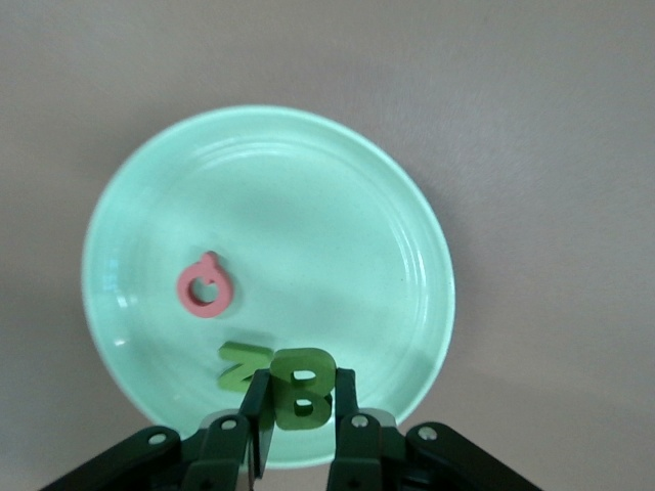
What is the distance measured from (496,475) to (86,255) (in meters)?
0.212

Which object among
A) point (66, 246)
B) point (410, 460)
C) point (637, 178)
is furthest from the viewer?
point (66, 246)

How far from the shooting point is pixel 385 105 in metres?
0.206

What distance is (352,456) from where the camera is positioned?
0.097 m

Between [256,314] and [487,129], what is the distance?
0.162 meters

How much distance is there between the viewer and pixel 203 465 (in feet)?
0.302

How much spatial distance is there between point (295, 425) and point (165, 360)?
11.8cm

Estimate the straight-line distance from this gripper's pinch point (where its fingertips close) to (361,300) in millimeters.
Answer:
73

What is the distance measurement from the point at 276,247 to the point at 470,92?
0.427 ft

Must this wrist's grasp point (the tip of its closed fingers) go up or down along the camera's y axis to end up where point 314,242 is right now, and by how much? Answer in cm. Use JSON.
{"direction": "up", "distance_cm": 6.2}

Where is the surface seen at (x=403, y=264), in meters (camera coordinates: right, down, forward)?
(0.040, 0.009, 0.216)

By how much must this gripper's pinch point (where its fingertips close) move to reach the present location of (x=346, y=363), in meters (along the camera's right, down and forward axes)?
(0.020, 0.008, 0.068)

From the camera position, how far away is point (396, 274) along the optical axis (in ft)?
0.716

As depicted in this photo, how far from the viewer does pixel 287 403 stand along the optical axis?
0.508ft

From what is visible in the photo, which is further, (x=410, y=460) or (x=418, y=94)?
(x=418, y=94)

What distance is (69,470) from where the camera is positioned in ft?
0.881

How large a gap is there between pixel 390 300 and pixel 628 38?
6.80 inches

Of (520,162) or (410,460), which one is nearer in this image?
(410,460)

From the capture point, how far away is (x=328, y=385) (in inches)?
6.11

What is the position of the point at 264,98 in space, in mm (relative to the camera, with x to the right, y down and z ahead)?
(-35, -79, 211)

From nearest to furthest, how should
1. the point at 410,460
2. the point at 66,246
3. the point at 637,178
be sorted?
the point at 410,460
the point at 637,178
the point at 66,246

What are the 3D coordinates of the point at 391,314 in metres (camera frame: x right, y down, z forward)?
(0.035, 0.038, 0.223)

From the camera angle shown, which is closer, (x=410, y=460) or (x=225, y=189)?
(x=410, y=460)

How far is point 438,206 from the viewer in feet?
0.697

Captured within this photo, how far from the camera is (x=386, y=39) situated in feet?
0.654

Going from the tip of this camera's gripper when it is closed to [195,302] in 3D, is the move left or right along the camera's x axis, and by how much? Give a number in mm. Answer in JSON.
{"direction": "left", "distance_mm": 67}

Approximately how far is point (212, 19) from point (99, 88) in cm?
7.4
